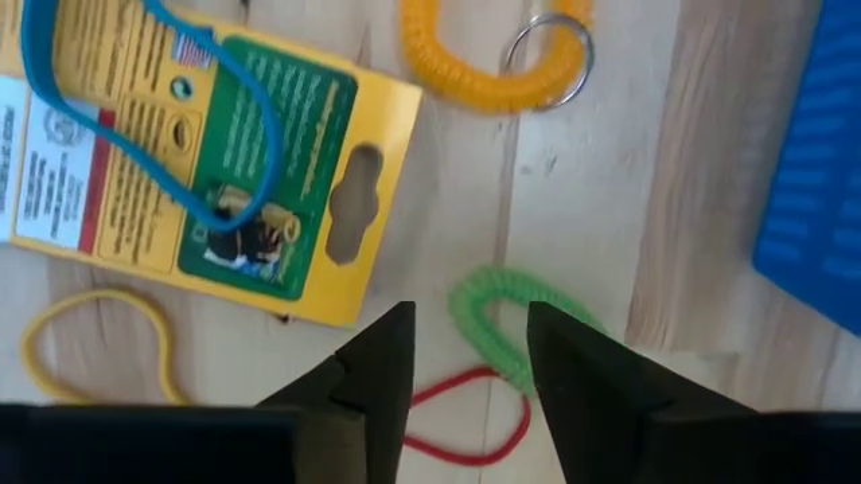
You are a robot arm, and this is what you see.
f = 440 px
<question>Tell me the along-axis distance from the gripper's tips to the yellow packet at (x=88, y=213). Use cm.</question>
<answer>Roughly 1.1 centimeters.</answer>
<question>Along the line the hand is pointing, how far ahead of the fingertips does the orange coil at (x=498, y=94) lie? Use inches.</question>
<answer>About 1.2 inches.</answer>
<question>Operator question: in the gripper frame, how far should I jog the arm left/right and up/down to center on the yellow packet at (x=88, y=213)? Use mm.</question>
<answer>Move 98 millimeters left and 24 millimeters up.</answer>
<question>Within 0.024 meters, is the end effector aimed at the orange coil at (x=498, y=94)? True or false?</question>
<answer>false</answer>
